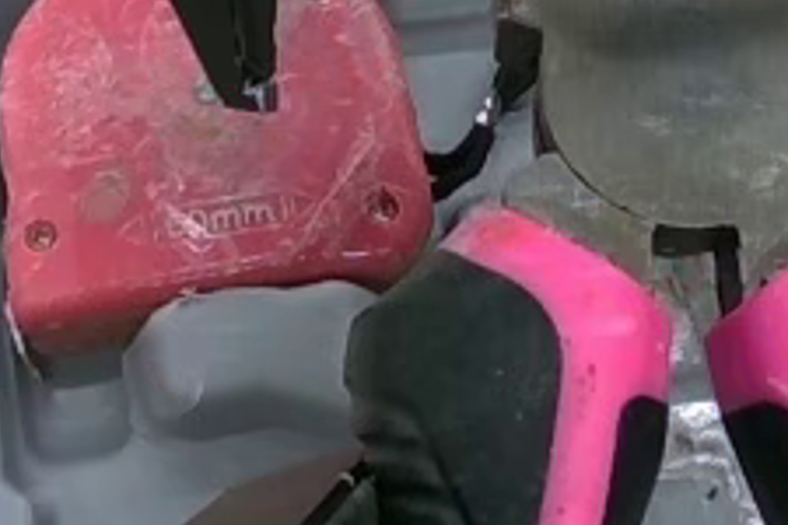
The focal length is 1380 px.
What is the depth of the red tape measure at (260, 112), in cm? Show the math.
Physical size ≈ 5.8 cm
Endpoints: (1, 169), (408, 80)
Size in the image = √((408 − 1)² + (169 − 80)²) = 417 px
Distance = focal length × physical size ÷ size in the image = 1380 × 5.8 ÷ 417 = 19.2 cm
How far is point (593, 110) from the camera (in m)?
0.11
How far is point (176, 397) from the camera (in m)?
0.18
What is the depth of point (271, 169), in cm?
19.3
